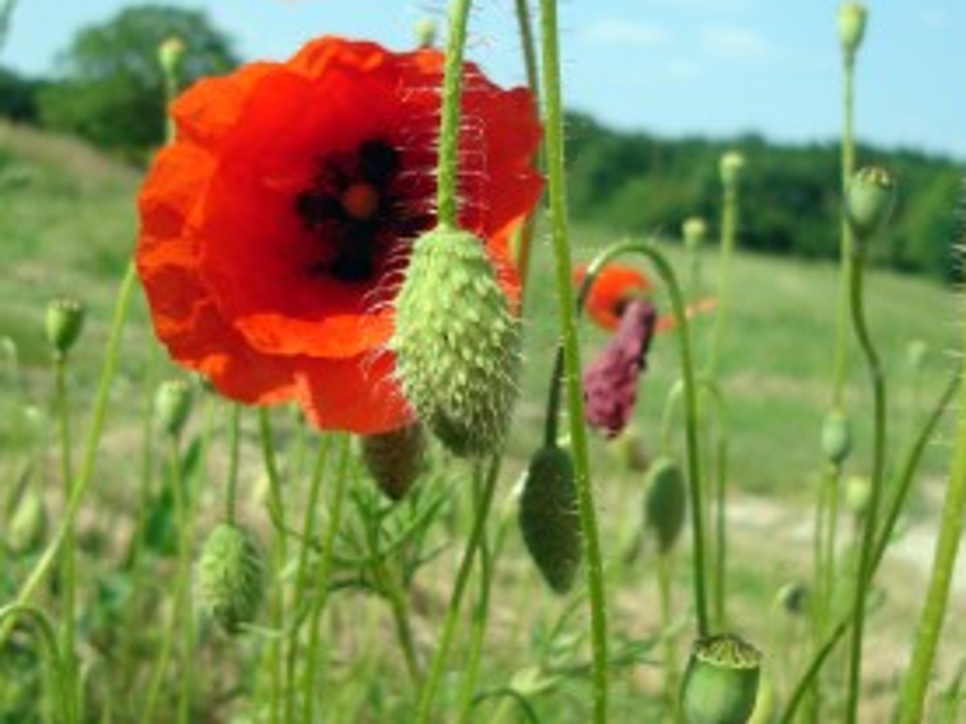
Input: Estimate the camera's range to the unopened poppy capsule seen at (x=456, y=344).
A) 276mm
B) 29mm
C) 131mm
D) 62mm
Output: A) 276mm
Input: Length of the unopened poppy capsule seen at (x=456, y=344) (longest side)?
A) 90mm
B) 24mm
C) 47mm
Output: B) 24mm
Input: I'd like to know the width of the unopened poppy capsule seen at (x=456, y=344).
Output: 13mm
